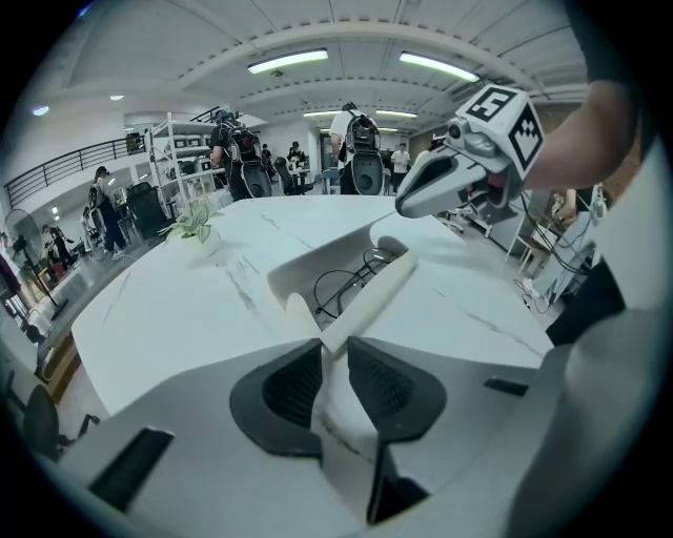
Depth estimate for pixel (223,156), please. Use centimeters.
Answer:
about 127.5 centimeters
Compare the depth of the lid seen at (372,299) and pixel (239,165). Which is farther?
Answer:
pixel (239,165)
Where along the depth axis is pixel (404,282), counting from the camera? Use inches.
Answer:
about 6.8 inches
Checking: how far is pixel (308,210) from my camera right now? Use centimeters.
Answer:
about 41.5 centimeters
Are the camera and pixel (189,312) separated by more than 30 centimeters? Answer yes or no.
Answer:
no
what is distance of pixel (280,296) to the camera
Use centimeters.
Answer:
about 16.1 centimeters
